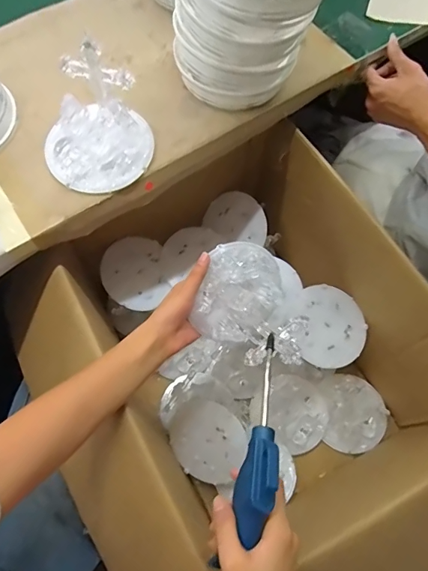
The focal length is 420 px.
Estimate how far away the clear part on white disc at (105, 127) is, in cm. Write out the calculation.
Opposite edges: (88, 39), (88, 194)
Actual size ≈ 17.1 cm
Apparent size = 194 − 39 = 155 px
Depth = focal length × actual size ÷ apparent size = 420 × 17.1 ÷ 155 = 46.3 cm
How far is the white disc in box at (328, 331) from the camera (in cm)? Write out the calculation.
Opposite edges: (309, 286), (346, 366)
Actual size ≈ 14.1 cm
Apparent size = √((346 − 309)² + (366 − 286)²) = 88 px
Depth = focal length × actual size ÷ apparent size = 420 × 14.1 ÷ 88 = 67.3 cm
